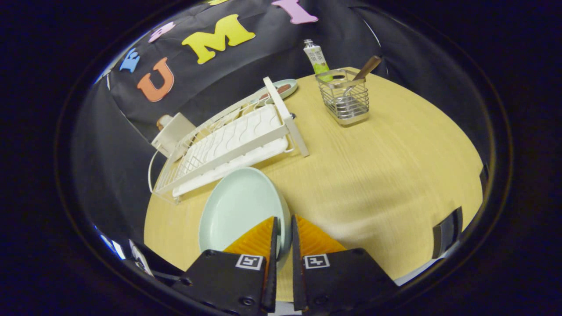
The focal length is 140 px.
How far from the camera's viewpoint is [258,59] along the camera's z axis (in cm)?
51.3

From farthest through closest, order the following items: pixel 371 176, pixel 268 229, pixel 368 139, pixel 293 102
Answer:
pixel 293 102 → pixel 368 139 → pixel 371 176 → pixel 268 229

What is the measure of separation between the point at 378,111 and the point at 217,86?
757mm

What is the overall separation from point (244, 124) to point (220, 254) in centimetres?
38.6

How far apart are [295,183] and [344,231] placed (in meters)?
0.106

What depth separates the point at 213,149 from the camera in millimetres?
375

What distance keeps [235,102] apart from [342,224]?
2.625ft

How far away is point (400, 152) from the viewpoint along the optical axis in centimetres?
16.1

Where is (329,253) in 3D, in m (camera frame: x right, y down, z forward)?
(0.027, 0.065, 0.065)

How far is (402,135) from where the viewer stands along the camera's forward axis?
6.85 inches

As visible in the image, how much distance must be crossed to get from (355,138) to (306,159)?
0.096 metres

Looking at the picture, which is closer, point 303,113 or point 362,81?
point 362,81

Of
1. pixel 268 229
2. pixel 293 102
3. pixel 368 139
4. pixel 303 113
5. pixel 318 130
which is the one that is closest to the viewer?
pixel 268 229

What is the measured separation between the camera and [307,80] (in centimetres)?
52.5

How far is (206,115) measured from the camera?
2.351ft

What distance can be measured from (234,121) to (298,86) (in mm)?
306

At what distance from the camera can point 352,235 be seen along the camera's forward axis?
0.127 m

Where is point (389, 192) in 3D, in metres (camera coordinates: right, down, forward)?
(0.133, 0.045, 0.139)

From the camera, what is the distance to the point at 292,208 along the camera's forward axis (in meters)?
0.183

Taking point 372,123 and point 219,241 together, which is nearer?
point 219,241

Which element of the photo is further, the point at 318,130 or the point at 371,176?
the point at 318,130

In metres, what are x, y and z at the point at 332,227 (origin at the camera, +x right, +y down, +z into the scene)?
(0.056, 0.090, 0.145)

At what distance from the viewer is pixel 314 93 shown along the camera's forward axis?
1.289ft
